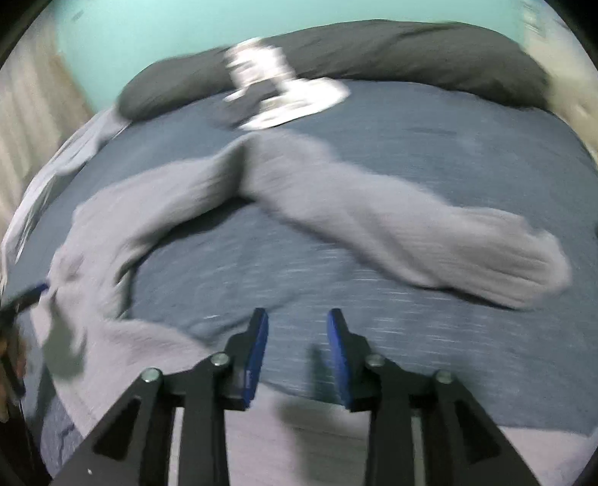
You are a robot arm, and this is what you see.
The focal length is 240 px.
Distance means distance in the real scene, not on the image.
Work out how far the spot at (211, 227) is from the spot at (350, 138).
9.8 inches
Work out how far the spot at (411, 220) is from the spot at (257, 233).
6.0 inches
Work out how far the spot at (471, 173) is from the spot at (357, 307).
10.2 inches
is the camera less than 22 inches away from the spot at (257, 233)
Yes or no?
Yes
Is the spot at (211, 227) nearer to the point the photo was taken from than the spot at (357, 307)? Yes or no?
No
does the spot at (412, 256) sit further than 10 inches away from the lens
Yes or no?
No
